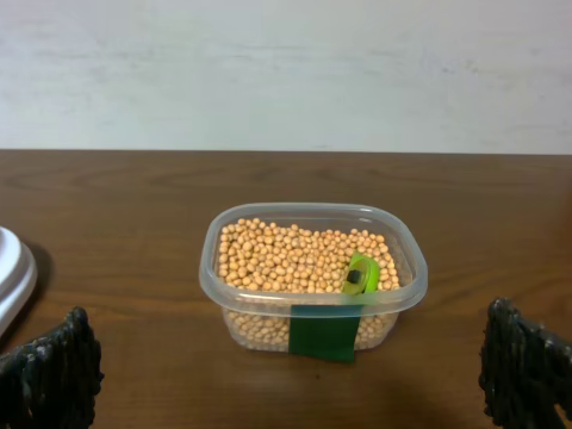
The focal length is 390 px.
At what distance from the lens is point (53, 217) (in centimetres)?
44.0

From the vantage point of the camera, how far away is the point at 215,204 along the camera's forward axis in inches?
18.54

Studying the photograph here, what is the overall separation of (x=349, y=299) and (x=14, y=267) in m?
0.27

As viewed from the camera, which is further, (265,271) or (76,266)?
(76,266)

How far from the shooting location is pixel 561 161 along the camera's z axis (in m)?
0.62

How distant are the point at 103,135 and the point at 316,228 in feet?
1.36

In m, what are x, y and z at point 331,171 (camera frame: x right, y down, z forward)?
(0.066, -0.063, 0.559)

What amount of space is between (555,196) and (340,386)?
0.44m

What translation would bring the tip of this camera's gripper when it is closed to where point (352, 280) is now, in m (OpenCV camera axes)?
(0.041, 0.006, 0.140)

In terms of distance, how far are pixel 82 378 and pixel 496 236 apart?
0.44 meters

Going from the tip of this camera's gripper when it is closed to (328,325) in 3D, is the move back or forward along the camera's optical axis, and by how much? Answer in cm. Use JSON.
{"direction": "forward", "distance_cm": 16.2}

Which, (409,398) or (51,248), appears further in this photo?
(51,248)

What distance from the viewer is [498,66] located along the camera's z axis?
0.56 m

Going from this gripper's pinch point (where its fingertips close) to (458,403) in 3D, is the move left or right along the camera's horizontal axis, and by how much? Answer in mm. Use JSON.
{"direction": "right", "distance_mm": 116}

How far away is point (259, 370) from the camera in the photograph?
277mm

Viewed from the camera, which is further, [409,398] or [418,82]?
[418,82]

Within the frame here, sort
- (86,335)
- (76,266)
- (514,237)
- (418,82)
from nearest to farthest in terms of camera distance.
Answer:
(86,335) < (76,266) < (514,237) < (418,82)

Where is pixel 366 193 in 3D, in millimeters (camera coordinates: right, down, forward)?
(105, -27, 505)

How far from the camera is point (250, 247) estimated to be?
30.5 centimetres

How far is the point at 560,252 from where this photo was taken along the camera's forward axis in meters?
0.41

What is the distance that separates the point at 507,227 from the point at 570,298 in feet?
0.38

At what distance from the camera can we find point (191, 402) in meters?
0.26

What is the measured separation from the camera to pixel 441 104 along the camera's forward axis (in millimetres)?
587

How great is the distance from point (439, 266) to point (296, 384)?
19.7cm

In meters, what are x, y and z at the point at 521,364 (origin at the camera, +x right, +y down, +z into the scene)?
(0.046, 0.029, 0.075)

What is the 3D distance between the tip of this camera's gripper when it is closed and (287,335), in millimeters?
182

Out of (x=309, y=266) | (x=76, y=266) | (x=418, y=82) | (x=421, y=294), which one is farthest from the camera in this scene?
(x=418, y=82)
